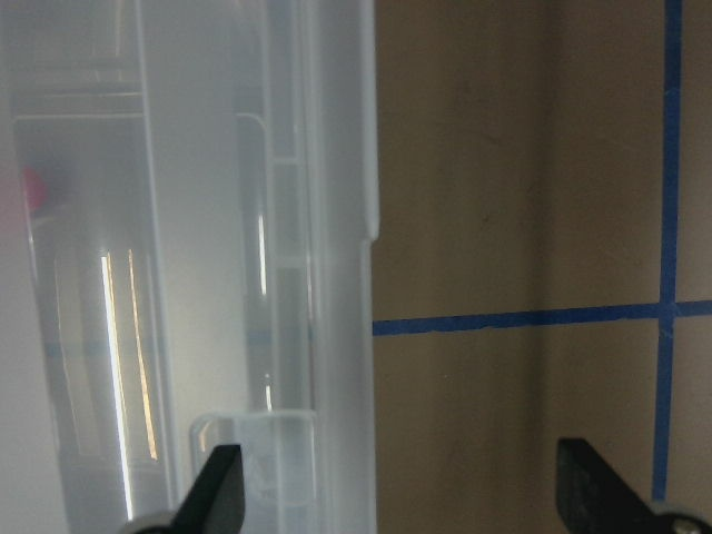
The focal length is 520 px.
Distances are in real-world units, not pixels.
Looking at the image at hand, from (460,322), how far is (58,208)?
0.259 meters

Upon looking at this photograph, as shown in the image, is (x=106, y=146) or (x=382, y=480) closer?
(x=106, y=146)

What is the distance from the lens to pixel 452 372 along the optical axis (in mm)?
339

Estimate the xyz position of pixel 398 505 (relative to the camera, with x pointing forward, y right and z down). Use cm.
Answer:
(35.5, 2.8, 16.4)

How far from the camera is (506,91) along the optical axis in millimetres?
310

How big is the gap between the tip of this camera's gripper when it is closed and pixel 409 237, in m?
0.182

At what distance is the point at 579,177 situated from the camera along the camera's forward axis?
31.8cm

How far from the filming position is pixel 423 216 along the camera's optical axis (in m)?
0.322

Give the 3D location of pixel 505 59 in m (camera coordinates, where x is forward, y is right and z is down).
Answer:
(0.307, 0.087, -0.123)

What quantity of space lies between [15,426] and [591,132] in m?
0.409

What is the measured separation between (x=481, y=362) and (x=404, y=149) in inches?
5.72

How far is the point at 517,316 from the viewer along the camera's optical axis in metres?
0.333

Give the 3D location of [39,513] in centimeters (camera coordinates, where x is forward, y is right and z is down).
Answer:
(34.7, -21.6, 16.7)

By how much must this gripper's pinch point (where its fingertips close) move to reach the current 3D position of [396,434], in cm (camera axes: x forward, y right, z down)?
(18.6, 1.4, 5.4)

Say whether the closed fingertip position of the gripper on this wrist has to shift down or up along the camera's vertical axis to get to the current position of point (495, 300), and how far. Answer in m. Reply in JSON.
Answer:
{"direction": "up", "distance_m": 0.036}

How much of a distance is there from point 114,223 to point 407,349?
0.200 metres

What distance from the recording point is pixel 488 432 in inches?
13.64

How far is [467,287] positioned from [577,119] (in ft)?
0.398

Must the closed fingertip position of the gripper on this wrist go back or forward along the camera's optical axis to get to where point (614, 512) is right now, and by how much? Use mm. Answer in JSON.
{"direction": "back", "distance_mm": 48}

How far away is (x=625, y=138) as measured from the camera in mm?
315

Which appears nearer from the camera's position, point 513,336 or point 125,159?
point 125,159

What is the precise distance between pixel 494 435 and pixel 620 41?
0.258m

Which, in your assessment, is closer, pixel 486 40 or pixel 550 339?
pixel 486 40

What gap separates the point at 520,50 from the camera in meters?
0.306

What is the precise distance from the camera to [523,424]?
34.6 cm
